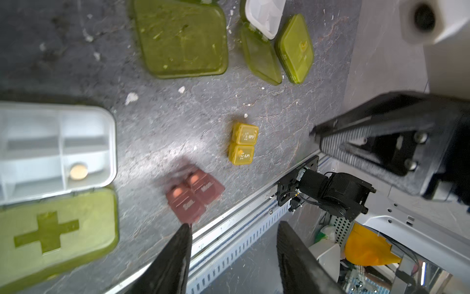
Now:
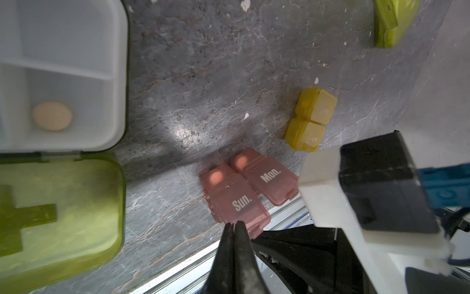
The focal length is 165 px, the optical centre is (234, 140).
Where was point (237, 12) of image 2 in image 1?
[177, 95]
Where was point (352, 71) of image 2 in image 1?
[275, 102]
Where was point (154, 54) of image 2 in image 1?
[129, 129]
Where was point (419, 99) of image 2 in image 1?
[351, 105]
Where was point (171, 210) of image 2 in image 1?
[149, 217]
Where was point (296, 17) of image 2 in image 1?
[219, 85]
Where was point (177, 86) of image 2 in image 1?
[145, 141]
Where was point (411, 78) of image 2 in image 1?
[337, 92]
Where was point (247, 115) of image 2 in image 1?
[195, 147]
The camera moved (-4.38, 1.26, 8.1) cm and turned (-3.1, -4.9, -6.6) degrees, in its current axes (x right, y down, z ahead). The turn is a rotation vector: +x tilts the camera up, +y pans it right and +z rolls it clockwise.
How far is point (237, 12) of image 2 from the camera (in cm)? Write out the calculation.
Same point in image 1: (177, 95)
Lens distortion: small, but non-square pixels can throw off triangulation
Estimated depth: about 10.6 cm
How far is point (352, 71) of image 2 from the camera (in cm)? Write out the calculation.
Same point in image 1: (275, 102)
Lens distortion: small
Without the rotation = (275, 102) rotated by (3.1, 4.9, 6.6) degrees = (296, 97)
Shift in x = 296 - 352 = -56 px
Pixels from centre = 296 - 234 = 62 px
Depth = (focal length * move right - pixels from centre * move ahead) / shift = (165 * (-4.38) - 62 * 8.1) / (-56) = (-722.7 - 502.2) / (-56) = -1224.9 / (-56) = 21.9 cm
